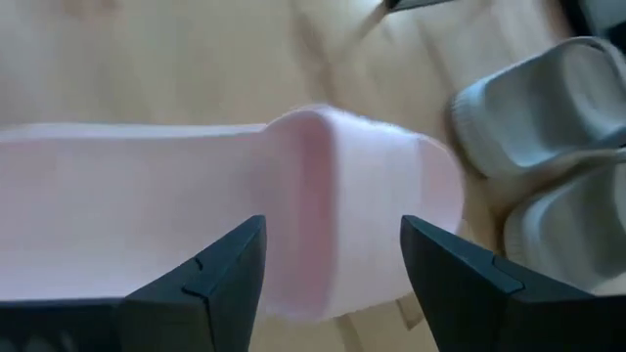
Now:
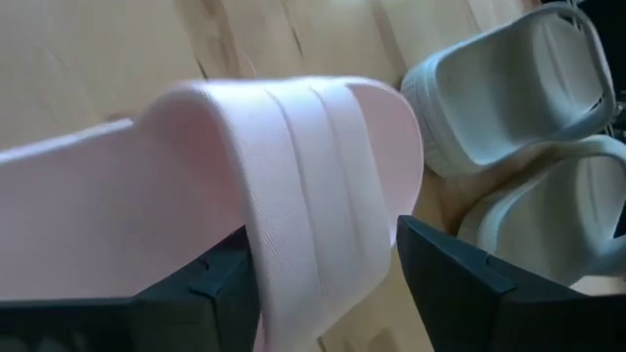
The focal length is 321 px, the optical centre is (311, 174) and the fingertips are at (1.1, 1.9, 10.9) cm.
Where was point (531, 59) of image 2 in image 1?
[563, 83]
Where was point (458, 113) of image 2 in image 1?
[501, 126]
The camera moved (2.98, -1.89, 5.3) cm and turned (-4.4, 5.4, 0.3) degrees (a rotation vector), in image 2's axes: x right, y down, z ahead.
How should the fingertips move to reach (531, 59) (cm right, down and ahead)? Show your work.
Same point in image 1: (563, 83)
Lens distortion: small
Corrected for the turn = (563, 83) rotated by (4.4, -5.4, -0.3) degrees = (522, 62)
Shift in x = 522 - 531 = -9 px, too small to triangulate
Depth by eye ~ 25.3 cm
Right of the camera ~ 17.6 cm
Down from the camera ~ -9.3 cm
From the fingertips = (right, down, depth) - fingertips = (17.6, -9.3, 25.3) - (1.1, 1.9, 10.9) = (16.5, -11.2, 14.4) cm
If I closed now, would that point be between the fingertips? no
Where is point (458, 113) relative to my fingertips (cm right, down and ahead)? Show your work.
Same point in image 1: (501, 126)
Lens distortion: small, but there's too little parallax to triangulate reliably
Depth by eye ~ 19.4 cm
Right of the camera = (x - centre x) * depth / focal length = (458 - 311) * 19.4 / 321 = 8.9 cm
Down from the camera = (y - centre y) * depth / focal length = (113 - 174) * 19.4 / 321 = -3.7 cm
From the fingertips = (right, down, depth) - fingertips = (8.9, -3.7, 19.4) - (1.1, 1.9, 10.9) = (7.8, -5.6, 8.5) cm
If I closed now, would that point be between the fingertips? no
